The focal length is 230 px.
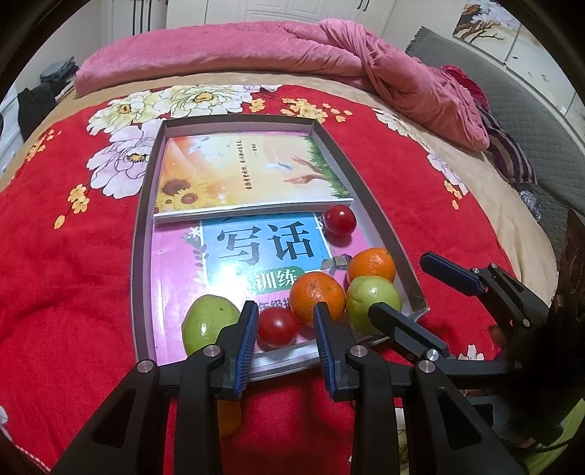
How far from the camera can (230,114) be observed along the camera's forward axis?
0.265 metres

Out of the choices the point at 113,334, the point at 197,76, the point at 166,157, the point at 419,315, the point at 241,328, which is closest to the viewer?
the point at 241,328

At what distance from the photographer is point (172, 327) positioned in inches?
5.76

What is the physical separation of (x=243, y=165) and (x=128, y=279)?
6.69 inches

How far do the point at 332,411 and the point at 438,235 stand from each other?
0.852ft

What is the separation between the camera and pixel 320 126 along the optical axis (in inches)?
11.62

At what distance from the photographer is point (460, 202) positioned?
319 millimetres

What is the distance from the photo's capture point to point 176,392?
0.064 m

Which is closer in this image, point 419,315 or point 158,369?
point 158,369

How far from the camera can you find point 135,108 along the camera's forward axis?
263 millimetres

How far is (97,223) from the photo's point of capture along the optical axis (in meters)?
0.164

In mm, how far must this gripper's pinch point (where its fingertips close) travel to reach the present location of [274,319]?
20

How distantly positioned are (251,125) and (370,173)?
0.598 ft

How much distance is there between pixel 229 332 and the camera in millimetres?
93

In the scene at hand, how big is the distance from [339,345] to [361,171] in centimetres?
26.8

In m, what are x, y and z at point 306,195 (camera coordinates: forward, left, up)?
(0.228, -0.019, 0.057)

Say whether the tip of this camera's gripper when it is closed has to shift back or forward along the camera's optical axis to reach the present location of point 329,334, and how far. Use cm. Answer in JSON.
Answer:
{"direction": "back", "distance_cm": 3.9}

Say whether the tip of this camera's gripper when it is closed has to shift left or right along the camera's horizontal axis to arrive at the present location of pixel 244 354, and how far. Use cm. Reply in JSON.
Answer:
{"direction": "left", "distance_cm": 1.7}

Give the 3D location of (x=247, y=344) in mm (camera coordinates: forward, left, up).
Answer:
(91, 18, -41)

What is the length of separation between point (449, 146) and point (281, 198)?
654mm

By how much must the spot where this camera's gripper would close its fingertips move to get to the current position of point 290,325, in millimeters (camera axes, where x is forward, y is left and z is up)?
(15, -2, -15)

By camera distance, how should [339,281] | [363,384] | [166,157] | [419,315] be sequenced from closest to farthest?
[363,384]
[419,315]
[339,281]
[166,157]

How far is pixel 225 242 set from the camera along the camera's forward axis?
19.3cm

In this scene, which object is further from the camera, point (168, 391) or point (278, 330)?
point (278, 330)

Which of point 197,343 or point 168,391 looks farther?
point 197,343

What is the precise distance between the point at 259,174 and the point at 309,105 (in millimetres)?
240

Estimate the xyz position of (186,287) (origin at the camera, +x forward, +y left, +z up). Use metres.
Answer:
(0.165, 0.081, -0.029)
